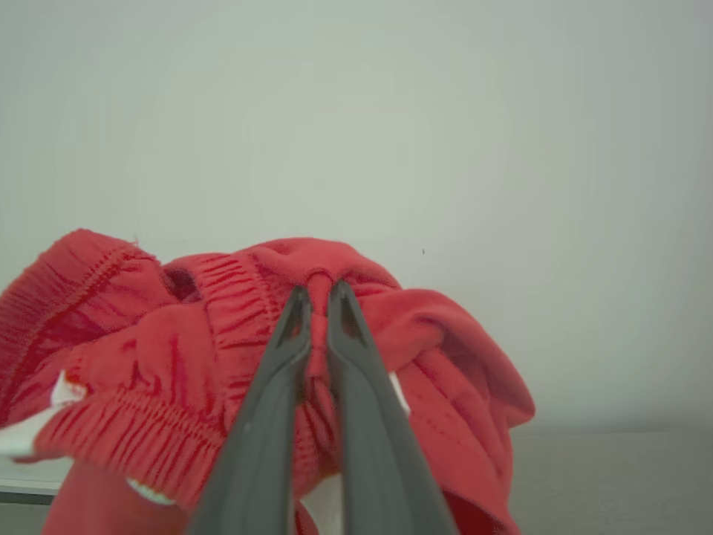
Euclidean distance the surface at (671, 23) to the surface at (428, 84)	13.8 in
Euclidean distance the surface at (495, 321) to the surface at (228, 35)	23.3 in
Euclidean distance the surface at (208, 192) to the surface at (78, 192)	7.6 in
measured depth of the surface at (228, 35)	18.0 in
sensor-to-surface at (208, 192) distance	20.1 in
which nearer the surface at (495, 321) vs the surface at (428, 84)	the surface at (428, 84)
